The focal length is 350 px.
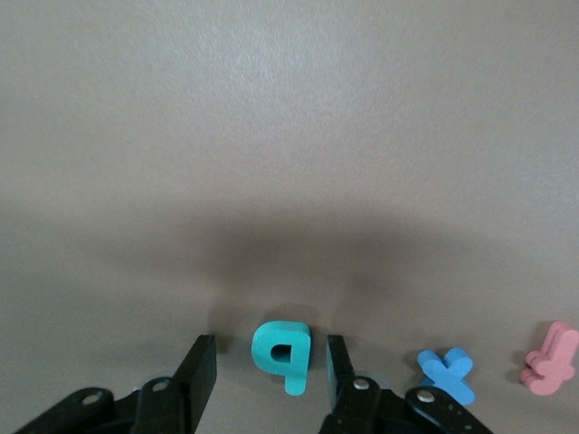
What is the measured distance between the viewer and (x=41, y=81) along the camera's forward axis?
0.453 feet

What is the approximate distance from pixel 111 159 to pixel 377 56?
0.115 meters

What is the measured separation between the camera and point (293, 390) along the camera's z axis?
0.520 feet

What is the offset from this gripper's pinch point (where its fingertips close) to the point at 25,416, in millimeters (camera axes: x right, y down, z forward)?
(-117, 31, 2)

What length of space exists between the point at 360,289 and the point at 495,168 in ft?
0.248

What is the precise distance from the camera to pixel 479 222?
0.486 feet

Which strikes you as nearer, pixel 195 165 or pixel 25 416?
pixel 195 165

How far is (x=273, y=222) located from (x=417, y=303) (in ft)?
0.239

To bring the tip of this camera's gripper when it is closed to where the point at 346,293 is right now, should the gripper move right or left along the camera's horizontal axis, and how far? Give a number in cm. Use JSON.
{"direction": "right", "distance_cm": 3.4}

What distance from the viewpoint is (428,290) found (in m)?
0.154

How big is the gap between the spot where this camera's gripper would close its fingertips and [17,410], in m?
0.123

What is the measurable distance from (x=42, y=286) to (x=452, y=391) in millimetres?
190

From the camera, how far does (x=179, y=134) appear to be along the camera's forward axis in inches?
5.57

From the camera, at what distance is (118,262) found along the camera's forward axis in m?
0.152

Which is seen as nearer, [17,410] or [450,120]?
[450,120]

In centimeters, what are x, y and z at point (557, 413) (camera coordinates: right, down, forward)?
(12.6, 9.1, 16.5)

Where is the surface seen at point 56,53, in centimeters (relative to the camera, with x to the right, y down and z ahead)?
(-9.2, -6.5, 13.6)

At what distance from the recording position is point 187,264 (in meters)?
0.152

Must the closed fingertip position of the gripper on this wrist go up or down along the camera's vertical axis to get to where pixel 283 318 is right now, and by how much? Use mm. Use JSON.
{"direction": "up", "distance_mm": 18}

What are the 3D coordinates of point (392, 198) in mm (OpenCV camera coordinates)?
(42, -9, 146)

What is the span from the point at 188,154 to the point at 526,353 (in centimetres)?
17.5

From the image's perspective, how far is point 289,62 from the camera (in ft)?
0.447

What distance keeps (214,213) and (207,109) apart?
42mm

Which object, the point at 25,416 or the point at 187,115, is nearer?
the point at 187,115

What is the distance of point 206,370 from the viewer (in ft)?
0.479
